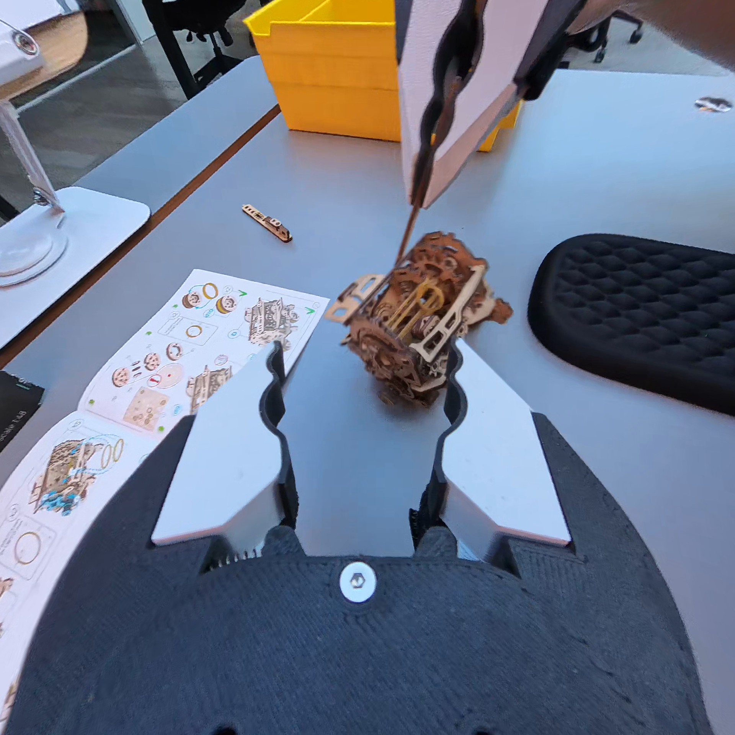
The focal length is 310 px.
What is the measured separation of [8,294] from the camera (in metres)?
0.294

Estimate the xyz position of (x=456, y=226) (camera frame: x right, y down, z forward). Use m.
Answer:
(0.084, -0.133, 0.292)

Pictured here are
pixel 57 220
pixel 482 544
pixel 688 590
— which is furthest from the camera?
pixel 57 220

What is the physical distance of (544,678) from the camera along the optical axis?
0.041 meters

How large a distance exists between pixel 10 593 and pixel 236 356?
0.589 feet

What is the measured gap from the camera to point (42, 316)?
0.933 feet

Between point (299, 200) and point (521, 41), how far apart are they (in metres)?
0.246

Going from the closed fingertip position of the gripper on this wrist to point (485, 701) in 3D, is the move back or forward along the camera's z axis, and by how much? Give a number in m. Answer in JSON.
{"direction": "back", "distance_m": 0.114}

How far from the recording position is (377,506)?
180 mm

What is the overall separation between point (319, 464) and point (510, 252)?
236 millimetres

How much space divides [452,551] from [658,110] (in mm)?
548

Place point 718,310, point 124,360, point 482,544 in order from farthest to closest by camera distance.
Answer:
1. point 124,360
2. point 718,310
3. point 482,544

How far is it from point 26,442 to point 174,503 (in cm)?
25.5

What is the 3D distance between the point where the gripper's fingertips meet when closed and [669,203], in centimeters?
33.1

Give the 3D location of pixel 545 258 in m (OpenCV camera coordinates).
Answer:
(0.144, -0.088, 0.249)

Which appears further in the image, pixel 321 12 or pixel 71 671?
pixel 321 12

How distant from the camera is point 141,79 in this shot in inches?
107.13

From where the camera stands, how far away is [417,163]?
0.552ft

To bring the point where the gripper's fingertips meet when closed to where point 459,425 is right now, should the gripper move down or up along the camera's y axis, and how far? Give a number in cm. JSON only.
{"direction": "down", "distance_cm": 3.0}

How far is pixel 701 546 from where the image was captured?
157mm

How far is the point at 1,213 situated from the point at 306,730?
2.130m

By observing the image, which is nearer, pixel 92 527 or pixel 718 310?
pixel 92 527

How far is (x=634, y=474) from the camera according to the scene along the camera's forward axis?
0.576ft

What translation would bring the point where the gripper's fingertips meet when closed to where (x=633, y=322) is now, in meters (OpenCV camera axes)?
(0.177, -0.016, 0.052)

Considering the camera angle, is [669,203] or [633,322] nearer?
[633,322]

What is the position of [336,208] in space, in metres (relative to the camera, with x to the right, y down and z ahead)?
(-0.032, -0.166, 0.322)

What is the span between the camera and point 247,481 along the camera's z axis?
71 millimetres
